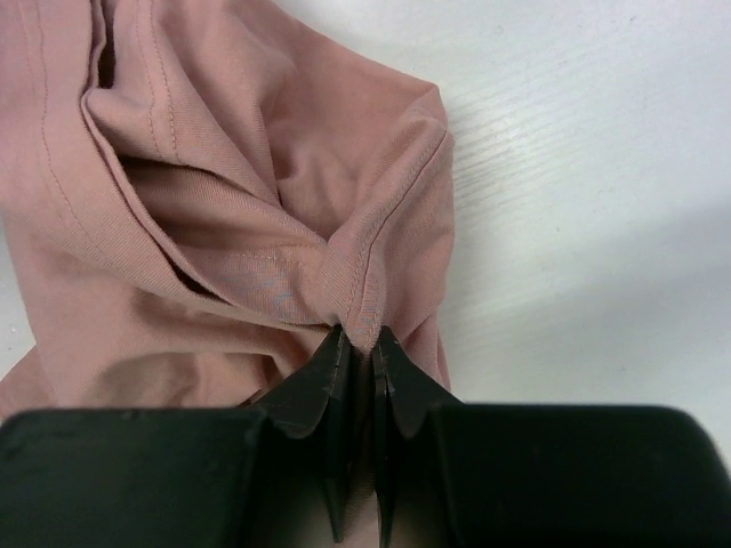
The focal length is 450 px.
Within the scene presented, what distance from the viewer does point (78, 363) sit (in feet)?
0.600

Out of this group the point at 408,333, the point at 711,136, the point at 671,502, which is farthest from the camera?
the point at 711,136

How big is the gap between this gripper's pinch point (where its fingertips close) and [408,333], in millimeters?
28

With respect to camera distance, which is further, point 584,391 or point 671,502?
point 584,391

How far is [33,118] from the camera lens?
5.98 inches

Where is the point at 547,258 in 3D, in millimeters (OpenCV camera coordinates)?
(83, -6, 201)

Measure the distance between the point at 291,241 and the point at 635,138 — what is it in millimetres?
155

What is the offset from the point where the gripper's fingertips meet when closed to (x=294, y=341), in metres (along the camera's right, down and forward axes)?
(-0.026, 0.006, 0.022)

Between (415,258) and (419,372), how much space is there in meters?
0.076

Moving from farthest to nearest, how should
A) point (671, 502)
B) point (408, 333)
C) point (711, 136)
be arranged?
point (711, 136) > point (408, 333) > point (671, 502)

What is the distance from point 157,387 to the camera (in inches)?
7.56

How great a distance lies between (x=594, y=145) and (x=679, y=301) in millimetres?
81

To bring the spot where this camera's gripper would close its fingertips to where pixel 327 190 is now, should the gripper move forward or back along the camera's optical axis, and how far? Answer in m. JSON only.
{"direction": "forward", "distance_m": 0.044}

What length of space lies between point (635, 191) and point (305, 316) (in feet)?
0.508

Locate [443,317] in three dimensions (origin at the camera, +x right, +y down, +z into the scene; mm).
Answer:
(38, 21, 207)

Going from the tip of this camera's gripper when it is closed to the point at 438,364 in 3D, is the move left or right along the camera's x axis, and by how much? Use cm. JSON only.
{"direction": "right", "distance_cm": 3.5}

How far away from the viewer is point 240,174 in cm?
15.5

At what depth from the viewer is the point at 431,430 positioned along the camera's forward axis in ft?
0.128

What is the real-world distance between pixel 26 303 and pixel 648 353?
27.8 cm

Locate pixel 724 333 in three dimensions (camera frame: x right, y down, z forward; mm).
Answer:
(164, 28, 201)

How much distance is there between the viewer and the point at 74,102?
0.489 ft

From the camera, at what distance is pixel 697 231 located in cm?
19.7

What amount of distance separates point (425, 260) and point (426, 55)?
9.1cm

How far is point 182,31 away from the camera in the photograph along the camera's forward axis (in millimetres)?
160

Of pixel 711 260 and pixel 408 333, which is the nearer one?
pixel 408 333

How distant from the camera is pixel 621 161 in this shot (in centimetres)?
19.5

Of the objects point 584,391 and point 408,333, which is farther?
point 584,391
